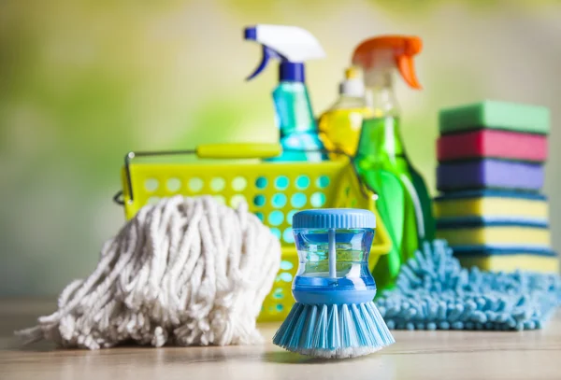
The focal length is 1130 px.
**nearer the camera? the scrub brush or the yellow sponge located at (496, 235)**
scrub brush

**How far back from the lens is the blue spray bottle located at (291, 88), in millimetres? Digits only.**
1053

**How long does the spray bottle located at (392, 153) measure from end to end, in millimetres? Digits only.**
223

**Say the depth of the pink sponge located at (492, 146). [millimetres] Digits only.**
1101

